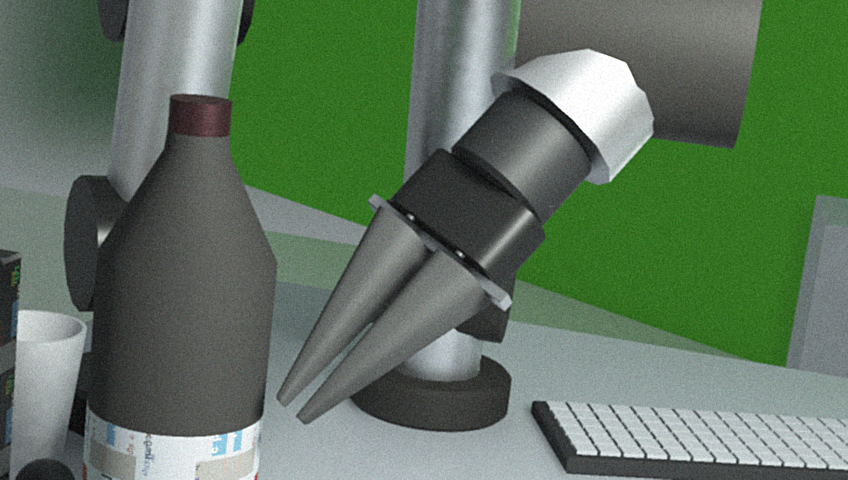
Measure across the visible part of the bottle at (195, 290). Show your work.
Physical span ≈ 8.6 cm
Endpoints: (95, 283), (274, 296)
Apparent span = √((274 − 95)² + (296 − 283)²) = 179 px
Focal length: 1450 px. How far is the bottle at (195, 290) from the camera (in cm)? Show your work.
Distance = focal length × physical span ÷ apparent span = 1450 × 8.6 ÷ 179 = 69.7 cm
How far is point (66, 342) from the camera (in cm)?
99.6
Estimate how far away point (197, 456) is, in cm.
69.4
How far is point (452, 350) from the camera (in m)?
1.19
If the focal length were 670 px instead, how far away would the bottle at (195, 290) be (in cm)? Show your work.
Distance = focal length × physical span ÷ apparent span = 670 × 8.6 ÷ 179 = 32.2 cm
